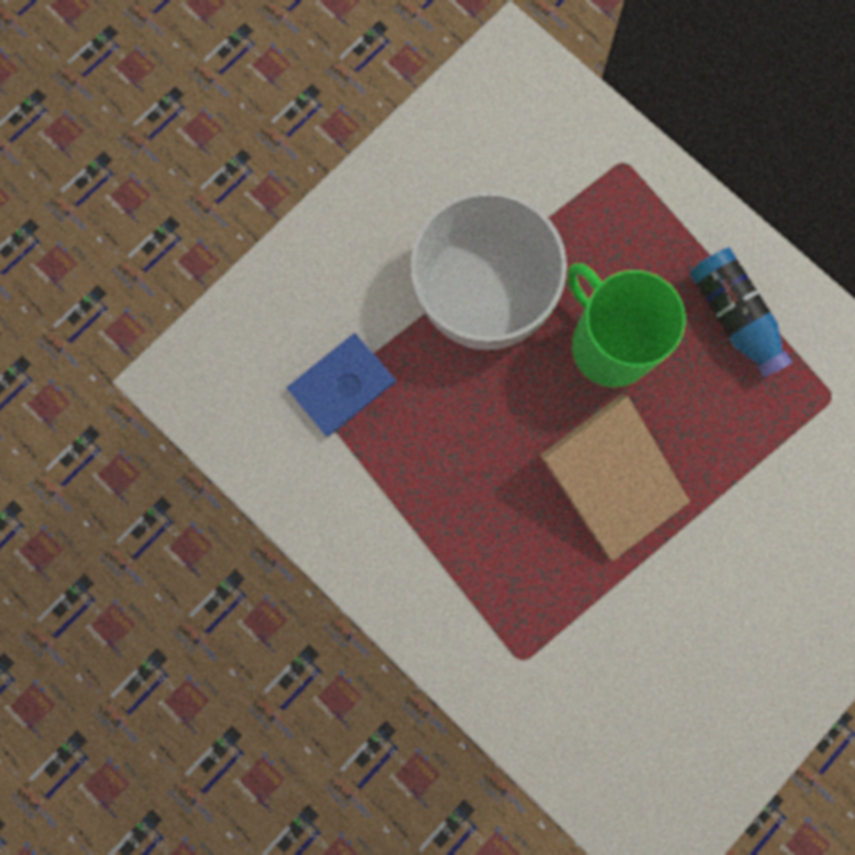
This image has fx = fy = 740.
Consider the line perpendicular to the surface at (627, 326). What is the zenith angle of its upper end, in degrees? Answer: 0°
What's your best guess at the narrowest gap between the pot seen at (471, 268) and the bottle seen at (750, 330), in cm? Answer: 14.0 cm
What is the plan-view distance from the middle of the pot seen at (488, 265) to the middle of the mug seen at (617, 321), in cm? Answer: 14.8 cm
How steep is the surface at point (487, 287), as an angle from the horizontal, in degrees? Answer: 0°
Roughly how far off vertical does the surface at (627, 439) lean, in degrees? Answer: 65°
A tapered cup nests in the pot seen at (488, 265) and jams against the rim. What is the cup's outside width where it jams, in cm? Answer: 14.3 cm
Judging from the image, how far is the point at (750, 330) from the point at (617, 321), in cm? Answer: 13.4 cm
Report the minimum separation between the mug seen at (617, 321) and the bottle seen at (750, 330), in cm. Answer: 6.0 cm
